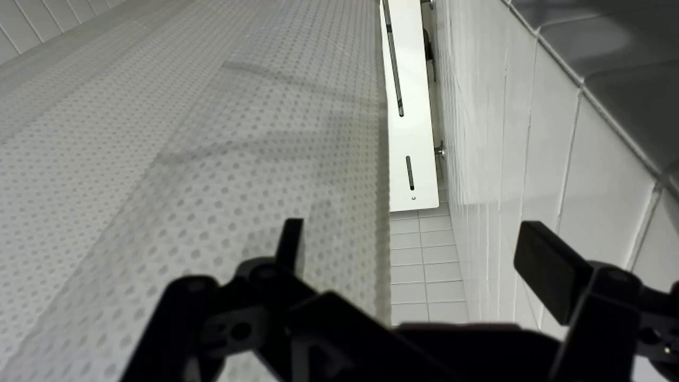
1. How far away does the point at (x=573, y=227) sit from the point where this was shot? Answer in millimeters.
225
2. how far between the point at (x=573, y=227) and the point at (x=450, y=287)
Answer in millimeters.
1062
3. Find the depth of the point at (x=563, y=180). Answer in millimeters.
234
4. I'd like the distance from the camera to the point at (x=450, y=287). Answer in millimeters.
1227
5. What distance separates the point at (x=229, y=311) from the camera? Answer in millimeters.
107
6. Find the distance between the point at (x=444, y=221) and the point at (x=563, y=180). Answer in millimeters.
1258
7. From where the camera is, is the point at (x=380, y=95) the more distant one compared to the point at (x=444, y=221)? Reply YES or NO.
NO.
